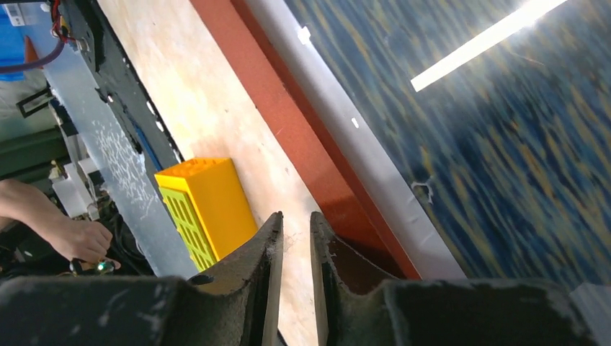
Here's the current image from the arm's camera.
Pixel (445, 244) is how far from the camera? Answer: 10.0cm
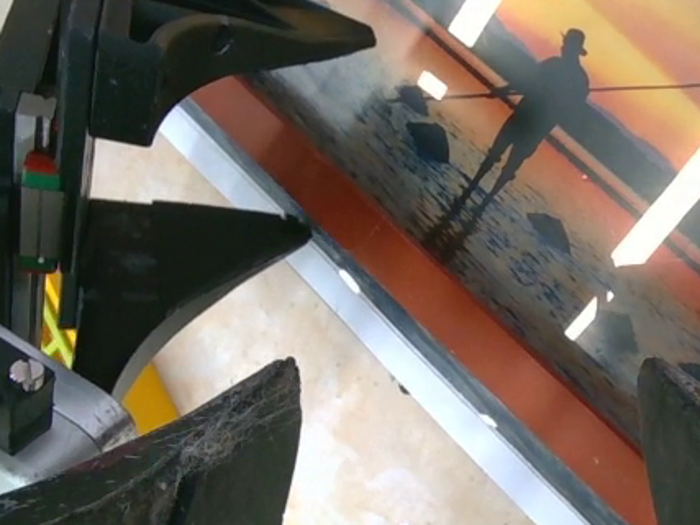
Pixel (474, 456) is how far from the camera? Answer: 27.1cm
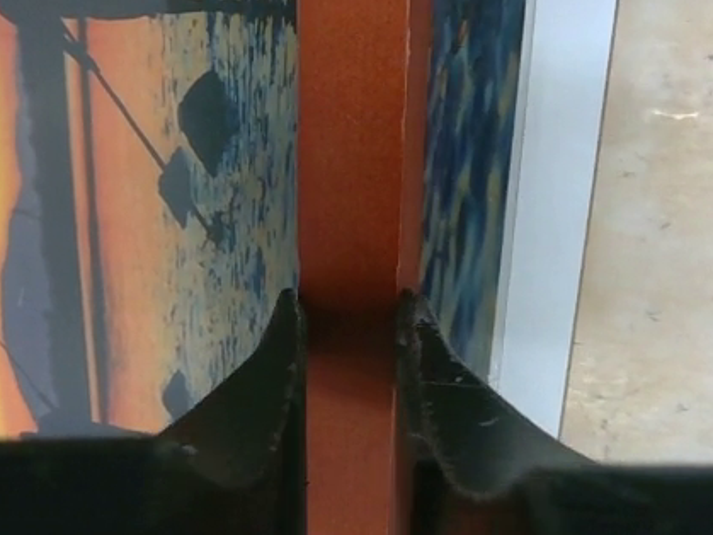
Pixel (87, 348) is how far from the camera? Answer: 19.4cm
